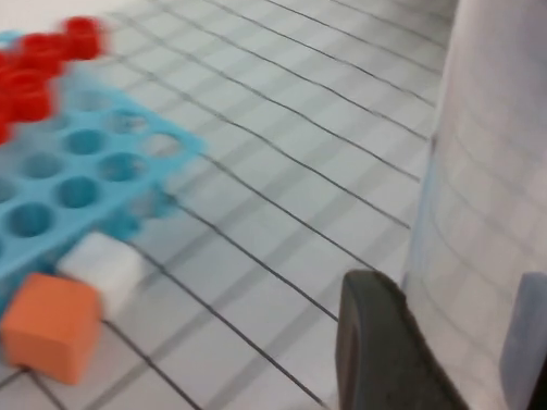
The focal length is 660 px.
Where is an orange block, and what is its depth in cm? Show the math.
Location: (50, 327)
Endpoints: (34, 369), (67, 279)
Apparent size = sqrt((67 - 34)**2 + (369 - 279)**2) = 96 px
Real size ~ 4.7 cm
Distance from the camera = focal length * real size / apparent size = 660 * 4.7 / 96 = 32.3 cm
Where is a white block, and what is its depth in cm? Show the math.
Location: (101, 262)
Endpoints: (78, 244), (131, 294)
Apparent size = sqrt((131 - 78)**2 + (294 - 244)**2) = 73 px
Real size ~ 4.3 cm
Distance from the camera = focal length * real size / apparent size = 660 * 4.3 / 73 = 38.9 cm
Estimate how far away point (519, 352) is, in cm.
11.3
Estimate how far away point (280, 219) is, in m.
0.453
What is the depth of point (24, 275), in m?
0.359
